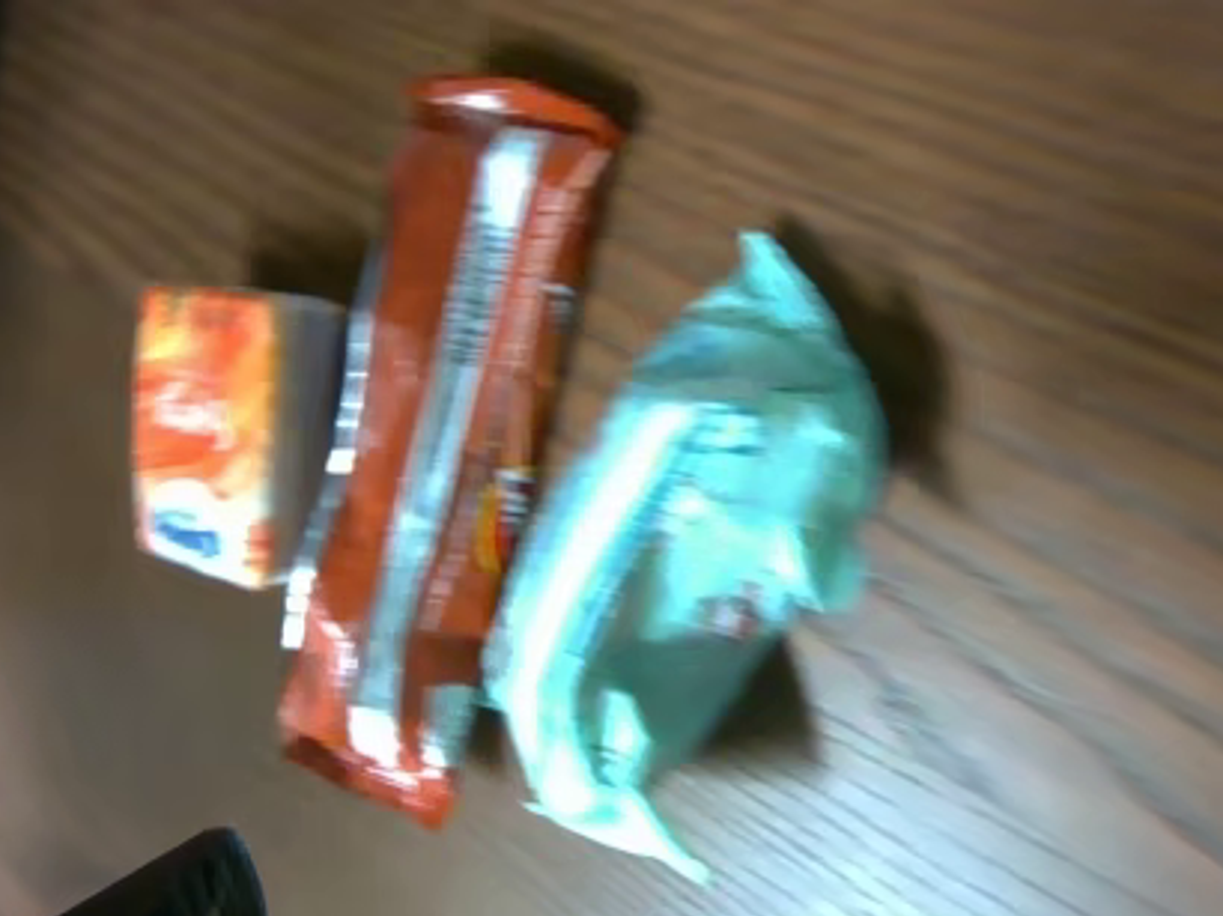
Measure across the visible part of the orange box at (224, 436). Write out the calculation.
True size ≈ 7.2 cm
Edges: (207, 575), (243, 291)
Size in pixels = √((243 − 207)² + (575 − 291)²) = 286 px
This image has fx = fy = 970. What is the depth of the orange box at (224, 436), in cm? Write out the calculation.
Depth = focal length × true size / size in pixels = 970 × 7.2 / 286 = 24.4 cm
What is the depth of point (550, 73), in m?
0.222
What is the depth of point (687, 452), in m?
0.164
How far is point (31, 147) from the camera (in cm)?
32.3
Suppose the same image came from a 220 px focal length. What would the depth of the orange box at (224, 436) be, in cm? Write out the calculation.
Depth = focal length × true size / size in pixels = 220 × 7.2 / 286 = 5.5 cm
